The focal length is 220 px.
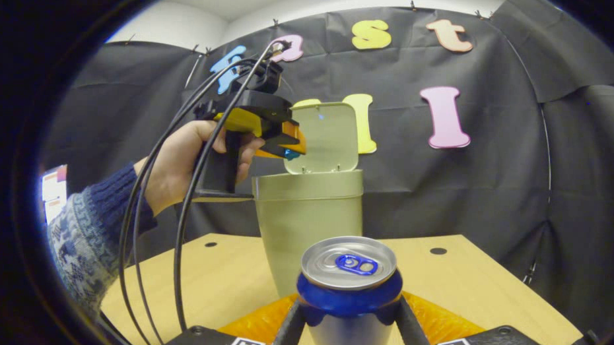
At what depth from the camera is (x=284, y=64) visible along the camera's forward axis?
980 millimetres

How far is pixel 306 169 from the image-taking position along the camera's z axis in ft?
1.795

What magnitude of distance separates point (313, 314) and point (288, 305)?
0.075 ft

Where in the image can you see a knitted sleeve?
(87,228)

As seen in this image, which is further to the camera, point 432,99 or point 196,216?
point 196,216

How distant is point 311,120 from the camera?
20.78 inches

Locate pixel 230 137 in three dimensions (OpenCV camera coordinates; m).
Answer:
(-0.087, -0.046, 0.224)

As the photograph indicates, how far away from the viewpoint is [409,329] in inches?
2.63

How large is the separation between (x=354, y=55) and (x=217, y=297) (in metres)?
1.170

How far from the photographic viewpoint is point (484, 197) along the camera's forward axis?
581 mm

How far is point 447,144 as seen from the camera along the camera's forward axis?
2.135ft

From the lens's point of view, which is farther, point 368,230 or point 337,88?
point 337,88

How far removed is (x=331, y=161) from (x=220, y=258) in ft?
1.777

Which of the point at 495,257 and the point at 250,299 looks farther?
the point at 495,257

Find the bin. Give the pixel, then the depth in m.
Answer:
(309,222), 0.352 m

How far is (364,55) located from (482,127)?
0.648 metres

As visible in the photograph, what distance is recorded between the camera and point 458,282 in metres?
0.326

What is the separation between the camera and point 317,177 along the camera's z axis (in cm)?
34.4

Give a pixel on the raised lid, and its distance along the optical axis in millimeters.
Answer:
(322,136), 525 millimeters

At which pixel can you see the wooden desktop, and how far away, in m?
(477, 287), 0.281 m

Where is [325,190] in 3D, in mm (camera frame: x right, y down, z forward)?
(29, 33, 342)
